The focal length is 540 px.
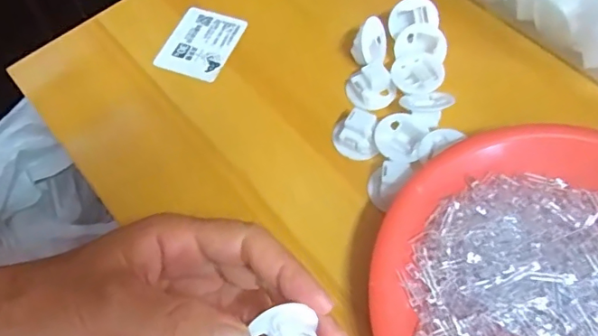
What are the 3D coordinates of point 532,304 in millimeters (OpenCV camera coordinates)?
(116, 68, 265)

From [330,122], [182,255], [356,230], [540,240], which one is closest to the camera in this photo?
[182,255]

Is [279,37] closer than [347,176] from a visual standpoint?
No

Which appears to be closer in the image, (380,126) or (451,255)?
(451,255)

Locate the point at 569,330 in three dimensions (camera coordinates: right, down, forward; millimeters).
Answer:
(133, 79, 262)

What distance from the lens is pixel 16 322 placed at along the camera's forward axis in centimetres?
22.8

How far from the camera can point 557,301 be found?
0.264m

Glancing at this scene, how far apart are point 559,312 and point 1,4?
0.864 m

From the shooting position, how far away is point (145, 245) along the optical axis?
0.234m

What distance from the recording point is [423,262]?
0.932 feet

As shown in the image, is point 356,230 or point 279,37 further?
point 279,37

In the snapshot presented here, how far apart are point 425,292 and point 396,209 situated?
46mm

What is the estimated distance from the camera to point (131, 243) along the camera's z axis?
0.767 ft

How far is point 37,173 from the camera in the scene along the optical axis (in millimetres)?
642

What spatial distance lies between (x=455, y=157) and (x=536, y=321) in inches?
3.74

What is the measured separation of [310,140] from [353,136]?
1.16 inches

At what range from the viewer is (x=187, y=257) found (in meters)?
0.239

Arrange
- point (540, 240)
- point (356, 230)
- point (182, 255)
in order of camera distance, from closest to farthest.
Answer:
point (182, 255)
point (540, 240)
point (356, 230)

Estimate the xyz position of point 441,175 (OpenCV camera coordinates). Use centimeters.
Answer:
(8.0, 0.4, 30.0)

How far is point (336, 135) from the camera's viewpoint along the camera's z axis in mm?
340

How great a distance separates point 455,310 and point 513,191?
0.077m

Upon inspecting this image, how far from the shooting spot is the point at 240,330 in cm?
21.1
